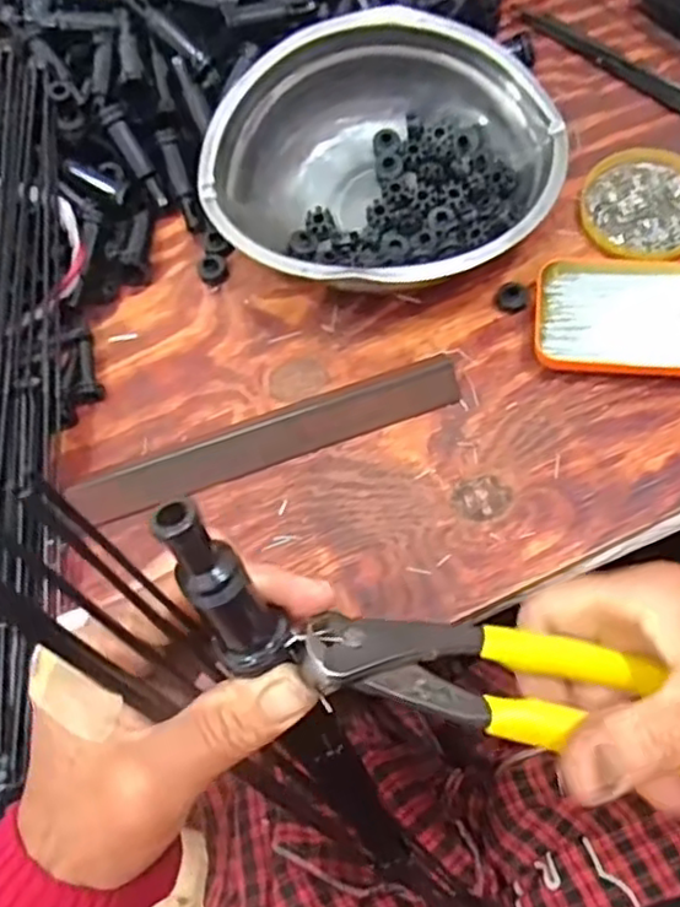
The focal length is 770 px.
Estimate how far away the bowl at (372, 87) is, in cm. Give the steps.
Edges: (200, 150), (568, 148)
Physical size ≈ 23.2 cm
Size in pixels = sqrt((568 - 200)^2 + (150 - 148)^2) = 368 px
Distance = focal length * physical size / size in pixels = 770 * 23.2 / 368 = 48.5 cm
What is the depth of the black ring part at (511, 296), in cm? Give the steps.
Edges: (493, 298), (530, 298)
Physical size ≈ 2.3 cm
Size in pixels = 530 - 493 = 37 px
Distance = focal length * physical size / size in pixels = 770 * 2.3 / 37 = 47.9 cm
